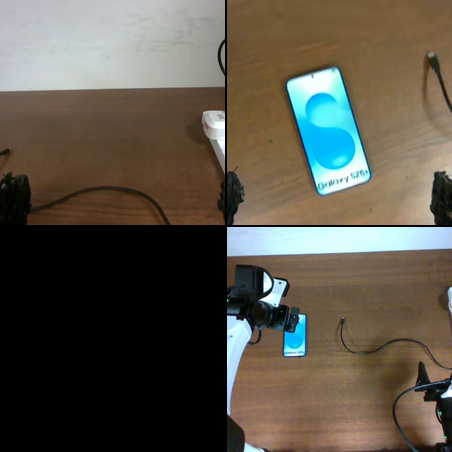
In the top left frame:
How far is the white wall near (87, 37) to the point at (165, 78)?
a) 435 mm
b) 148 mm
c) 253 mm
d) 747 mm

c)

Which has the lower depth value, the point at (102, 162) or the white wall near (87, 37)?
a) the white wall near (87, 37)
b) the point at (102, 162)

b)

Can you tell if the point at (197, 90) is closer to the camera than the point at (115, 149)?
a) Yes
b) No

b)

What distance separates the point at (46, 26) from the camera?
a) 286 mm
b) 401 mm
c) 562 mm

c)

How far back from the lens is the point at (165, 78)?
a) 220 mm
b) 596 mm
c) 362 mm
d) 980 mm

b)

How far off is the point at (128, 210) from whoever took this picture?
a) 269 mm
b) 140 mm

a)

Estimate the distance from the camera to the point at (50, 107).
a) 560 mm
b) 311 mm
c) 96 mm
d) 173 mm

a)

